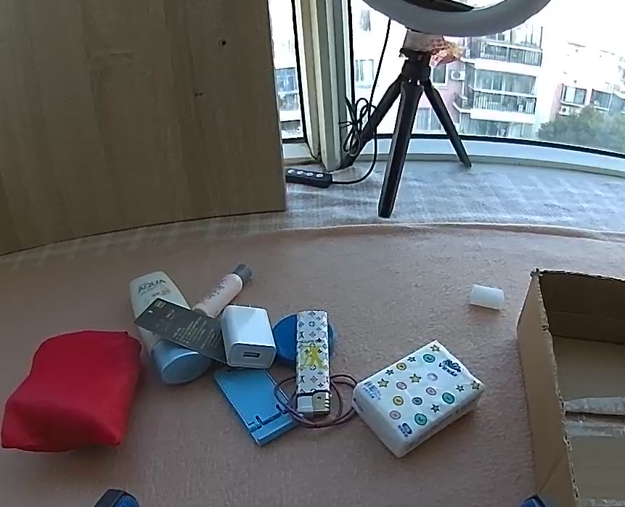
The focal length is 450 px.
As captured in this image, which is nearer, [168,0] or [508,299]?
[508,299]

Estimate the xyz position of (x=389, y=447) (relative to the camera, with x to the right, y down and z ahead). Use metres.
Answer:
(0.050, 0.123, 0.265)

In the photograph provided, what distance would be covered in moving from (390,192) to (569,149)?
14.75 inches

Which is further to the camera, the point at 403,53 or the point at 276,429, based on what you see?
the point at 403,53

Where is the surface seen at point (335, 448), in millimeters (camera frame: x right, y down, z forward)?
(15, 128, 275)

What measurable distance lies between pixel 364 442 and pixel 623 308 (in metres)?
0.24

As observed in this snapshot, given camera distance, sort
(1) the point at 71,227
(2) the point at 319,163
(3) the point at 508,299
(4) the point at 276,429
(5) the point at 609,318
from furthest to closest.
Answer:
(2) the point at 319,163 > (1) the point at 71,227 > (3) the point at 508,299 > (5) the point at 609,318 > (4) the point at 276,429

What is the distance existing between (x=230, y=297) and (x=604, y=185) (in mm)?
574

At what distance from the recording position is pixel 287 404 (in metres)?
0.30

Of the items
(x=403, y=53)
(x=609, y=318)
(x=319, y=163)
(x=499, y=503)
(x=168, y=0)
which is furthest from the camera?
(x=319, y=163)

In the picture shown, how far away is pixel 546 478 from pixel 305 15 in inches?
21.48

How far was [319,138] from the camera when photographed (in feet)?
2.00

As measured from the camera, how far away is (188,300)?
41.4 cm

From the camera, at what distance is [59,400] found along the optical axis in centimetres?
26.9

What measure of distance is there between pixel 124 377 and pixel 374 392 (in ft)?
0.60

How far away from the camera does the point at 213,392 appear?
32.3cm

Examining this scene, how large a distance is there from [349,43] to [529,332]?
423 millimetres

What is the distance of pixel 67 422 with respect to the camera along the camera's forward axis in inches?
10.12

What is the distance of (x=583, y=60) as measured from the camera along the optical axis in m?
0.56

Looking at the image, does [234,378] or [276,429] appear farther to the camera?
[234,378]

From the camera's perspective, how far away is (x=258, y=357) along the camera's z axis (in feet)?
1.07

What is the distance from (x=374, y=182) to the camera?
1.901 feet

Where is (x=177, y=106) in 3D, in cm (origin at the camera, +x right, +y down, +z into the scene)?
(-15.2, -17.5, 48.3)
